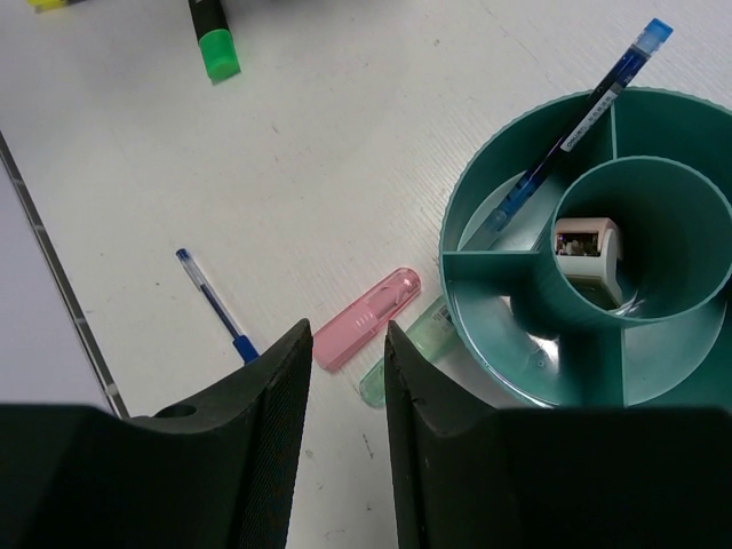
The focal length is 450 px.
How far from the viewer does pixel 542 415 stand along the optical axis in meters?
0.034

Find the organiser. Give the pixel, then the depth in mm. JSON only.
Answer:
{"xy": [498, 261], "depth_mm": 203}

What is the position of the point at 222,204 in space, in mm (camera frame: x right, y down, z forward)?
(-109, -59, 340)

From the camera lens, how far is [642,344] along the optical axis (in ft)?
0.781

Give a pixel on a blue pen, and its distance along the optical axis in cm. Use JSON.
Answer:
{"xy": [578, 126], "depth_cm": 19.9}

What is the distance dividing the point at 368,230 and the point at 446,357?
0.100 metres

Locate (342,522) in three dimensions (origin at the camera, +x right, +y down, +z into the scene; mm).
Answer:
(-15, 153, 282)

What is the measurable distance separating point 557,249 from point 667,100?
0.079 meters

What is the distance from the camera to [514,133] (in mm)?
210

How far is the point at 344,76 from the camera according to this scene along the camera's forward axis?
13.14 inches

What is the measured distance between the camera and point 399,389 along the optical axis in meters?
0.094

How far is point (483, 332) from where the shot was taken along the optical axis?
25.6 centimetres

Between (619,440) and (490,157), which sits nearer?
(619,440)

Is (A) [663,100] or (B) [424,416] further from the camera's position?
(A) [663,100]

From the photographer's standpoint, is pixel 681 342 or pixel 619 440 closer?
pixel 619 440

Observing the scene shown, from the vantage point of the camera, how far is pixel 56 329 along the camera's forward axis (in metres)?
0.353

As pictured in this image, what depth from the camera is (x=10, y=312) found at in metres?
0.366

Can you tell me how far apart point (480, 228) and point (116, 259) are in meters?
0.285

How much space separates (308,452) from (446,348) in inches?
4.51
